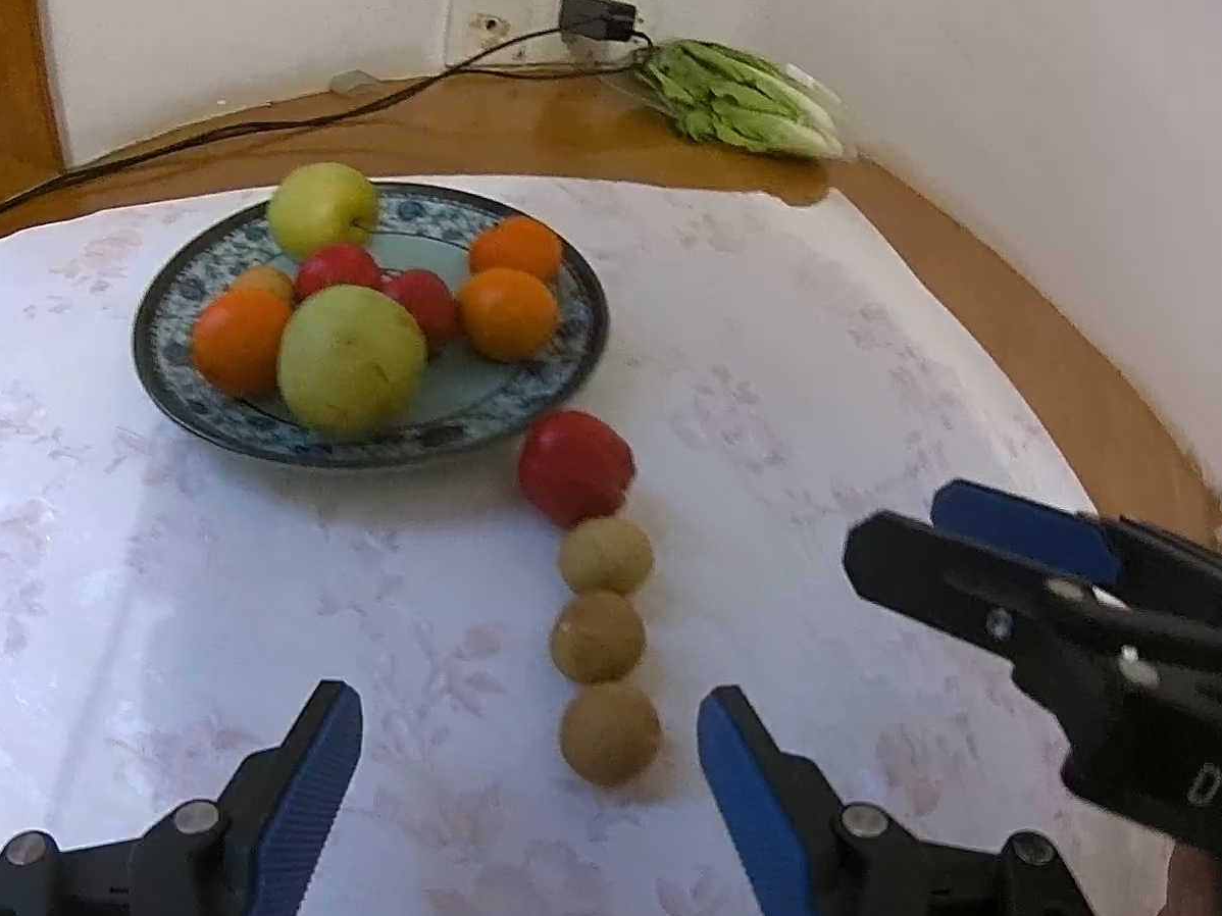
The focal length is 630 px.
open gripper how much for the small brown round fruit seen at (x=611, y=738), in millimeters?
24 mm
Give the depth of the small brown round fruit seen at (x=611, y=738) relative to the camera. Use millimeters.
132 mm
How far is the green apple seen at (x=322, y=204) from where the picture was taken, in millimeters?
206 mm
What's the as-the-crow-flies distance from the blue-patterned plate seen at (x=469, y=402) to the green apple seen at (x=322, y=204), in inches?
4.0 in
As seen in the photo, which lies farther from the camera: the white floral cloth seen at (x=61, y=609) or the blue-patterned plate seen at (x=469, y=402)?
the blue-patterned plate
